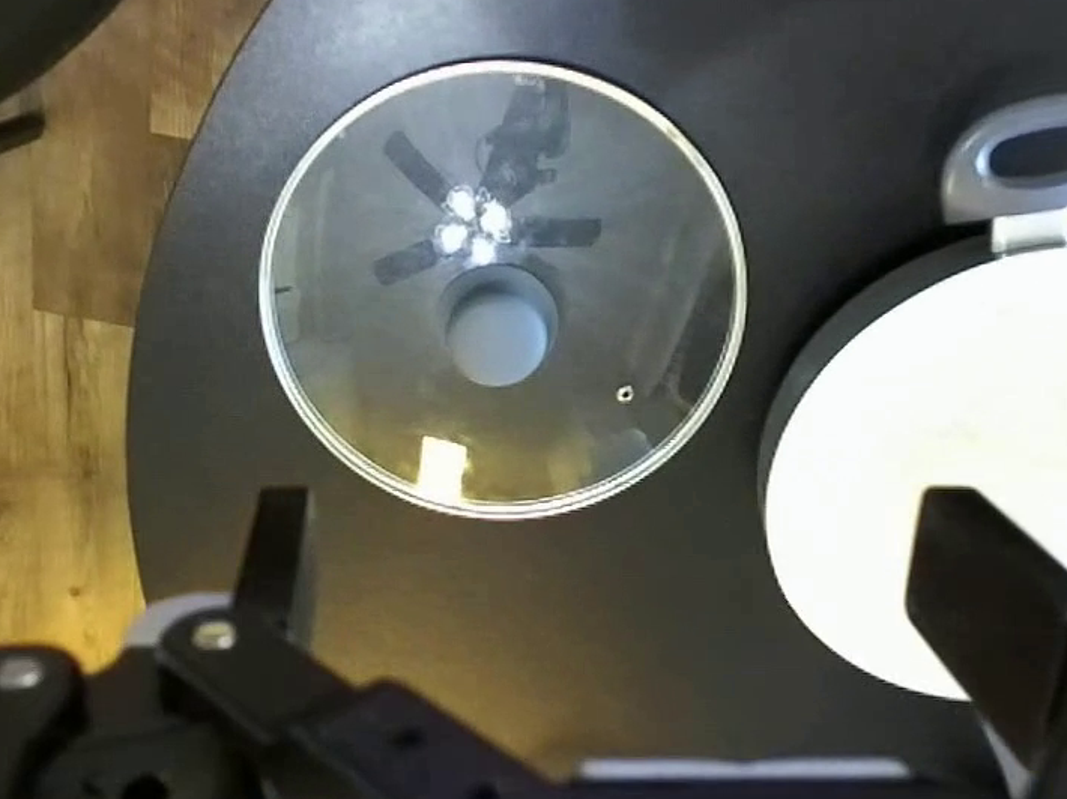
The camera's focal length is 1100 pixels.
Any idea how wide the lid seen at (501, 274) is (mm)? A rough figure will do.
=> 266 mm
